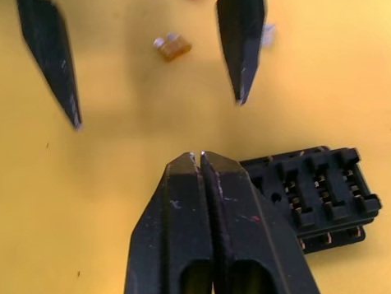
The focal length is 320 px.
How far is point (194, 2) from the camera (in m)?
0.22
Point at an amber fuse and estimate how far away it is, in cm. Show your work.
Position in the image: (172, 45)
Edges: (159, 52), (184, 38)
Size in pixels = sqrt((184 - 159)^2 + (52 - 38)^2) = 29 px
Actual size ≈ 1.9 cm
Distance = focal length * actual size / size in pixels = 320 * 1.9 / 29 = 21.0 cm
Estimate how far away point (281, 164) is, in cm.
14.4
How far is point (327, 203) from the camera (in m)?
0.14
